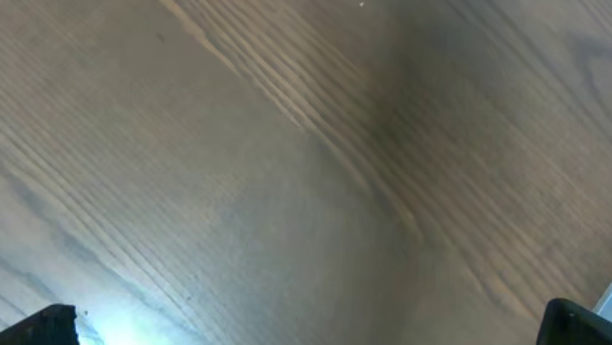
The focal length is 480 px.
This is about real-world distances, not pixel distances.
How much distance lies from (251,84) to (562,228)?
1.031ft

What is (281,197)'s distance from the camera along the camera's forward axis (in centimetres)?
41.4

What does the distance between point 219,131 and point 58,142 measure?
0.131 m

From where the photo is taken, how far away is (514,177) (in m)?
0.449

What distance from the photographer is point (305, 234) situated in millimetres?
413

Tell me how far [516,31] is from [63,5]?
0.421 m

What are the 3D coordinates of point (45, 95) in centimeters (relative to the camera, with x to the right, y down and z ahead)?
(-21.8, -6.4, 39.5)

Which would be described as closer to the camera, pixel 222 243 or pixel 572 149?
pixel 222 243

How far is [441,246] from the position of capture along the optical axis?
16.94 inches

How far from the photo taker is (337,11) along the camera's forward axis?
0.444m

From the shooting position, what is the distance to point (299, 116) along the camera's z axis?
1.396ft

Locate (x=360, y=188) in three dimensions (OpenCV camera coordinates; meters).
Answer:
(0.047, 0.013, 0.426)

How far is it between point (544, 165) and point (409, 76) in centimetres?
15.3

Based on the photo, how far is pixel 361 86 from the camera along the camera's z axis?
1.437 feet

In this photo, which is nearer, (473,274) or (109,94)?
(109,94)

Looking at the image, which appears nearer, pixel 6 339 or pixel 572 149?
pixel 6 339

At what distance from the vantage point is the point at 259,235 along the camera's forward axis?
40.7 cm

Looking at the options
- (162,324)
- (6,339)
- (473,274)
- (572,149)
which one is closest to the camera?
(6,339)

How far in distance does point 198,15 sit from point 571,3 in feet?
1.217

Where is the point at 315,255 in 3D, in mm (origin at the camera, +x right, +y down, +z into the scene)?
(8, 69, 412)

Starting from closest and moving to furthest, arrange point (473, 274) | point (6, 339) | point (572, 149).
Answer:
1. point (6, 339)
2. point (473, 274)
3. point (572, 149)

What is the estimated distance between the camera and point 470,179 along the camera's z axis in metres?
0.443
